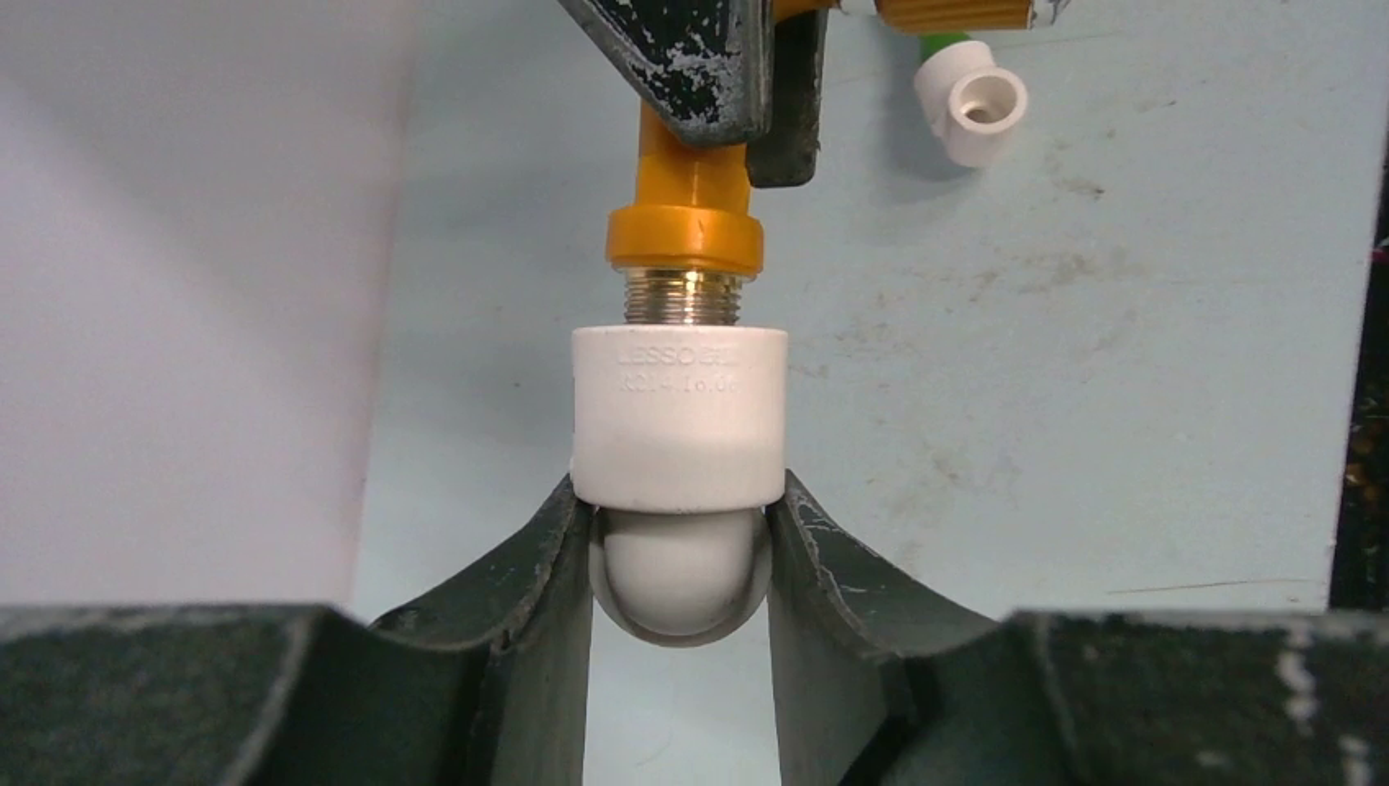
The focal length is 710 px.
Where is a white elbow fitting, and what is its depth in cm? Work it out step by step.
Pixel: (677, 465)
Edges: (673, 646), (681, 325)
Apparent size = sqrt((681 - 673)^2 + (646 - 325)^2) = 321 px
True size ≈ 5.5 cm
Distance = focal length * true size / apparent size = 710 * 5.5 / 321 = 12.2 cm
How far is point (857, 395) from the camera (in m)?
0.389
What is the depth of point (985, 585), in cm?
34.3
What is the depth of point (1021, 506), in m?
0.336
